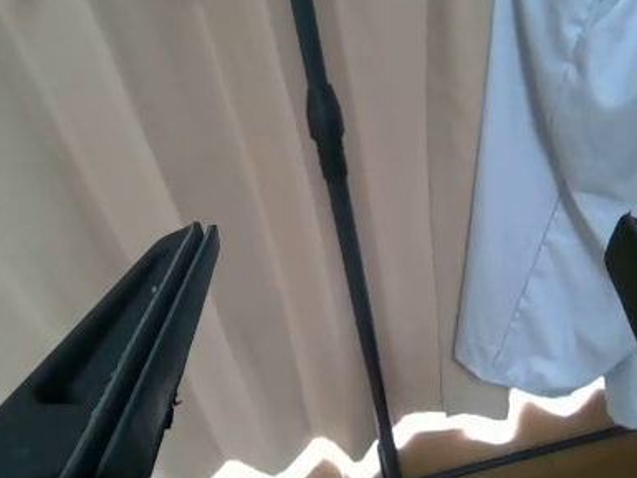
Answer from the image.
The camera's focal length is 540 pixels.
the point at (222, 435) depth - 109.0 centimeters
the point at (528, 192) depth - 70.6 centimeters
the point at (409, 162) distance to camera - 80.1 centimeters
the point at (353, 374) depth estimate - 99.7 centimeters
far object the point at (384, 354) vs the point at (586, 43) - The point at (384, 354)
